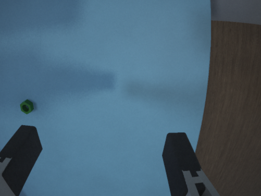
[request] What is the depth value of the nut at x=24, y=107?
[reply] ~151 millimetres.
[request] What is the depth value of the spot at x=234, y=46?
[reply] ~966 millimetres.
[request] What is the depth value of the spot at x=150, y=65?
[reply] ~145 millimetres.
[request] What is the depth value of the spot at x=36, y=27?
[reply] ~122 millimetres.
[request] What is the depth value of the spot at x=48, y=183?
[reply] ~210 millimetres.
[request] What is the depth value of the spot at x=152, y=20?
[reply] ~129 millimetres.
